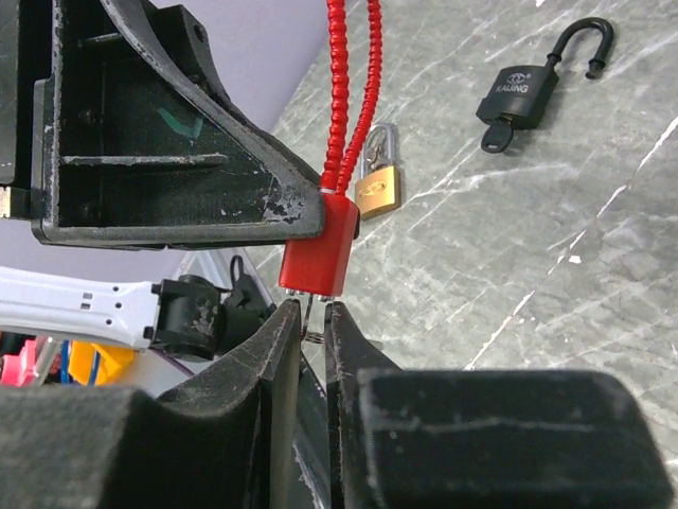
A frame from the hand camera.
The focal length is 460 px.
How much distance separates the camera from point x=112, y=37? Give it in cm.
13.8 cm.
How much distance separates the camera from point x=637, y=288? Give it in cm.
30.9 cm.
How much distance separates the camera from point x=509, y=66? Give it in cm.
43.7 cm.
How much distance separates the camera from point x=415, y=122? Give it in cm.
50.5 cm.
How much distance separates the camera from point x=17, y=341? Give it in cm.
136.9 cm.
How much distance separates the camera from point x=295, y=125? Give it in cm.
68.4 cm.
